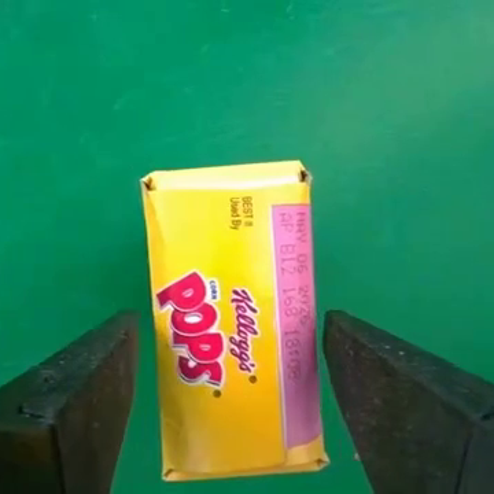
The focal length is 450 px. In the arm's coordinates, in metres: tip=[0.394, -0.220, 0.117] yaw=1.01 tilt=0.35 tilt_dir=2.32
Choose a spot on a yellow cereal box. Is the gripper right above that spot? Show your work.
Yellow cereal box: at (225, 212)
Spot straight below the gripper: (233, 329)
Offset right in the picture ≈ -0.003 m
Offset up in the picture ≈ 0.028 m
Picture right, in the arm's axes = (cos(yaw), sin(yaw)) = (cos(1.01), sin(1.01)) = (0.532, 0.847)
Picture up, in the arm's axes = (-sin(yaw), cos(yaw)) = (-0.847, 0.532)
Move = offset right * picture right + offset up * picture up = -0.003 * (0.532, 0.847) + 0.028 * (-0.847, 0.532) = (-0.025, 0.012) m
New position = tip + move = (0.394, -0.220) + (-0.025, 0.012) = (0.369, -0.208) m
Length of the move = sqrt((-0.025)^2 + 0.012^2) = 0.028 m
Lined up (within 0.02 m)? 0.028 >= 0.02, so no
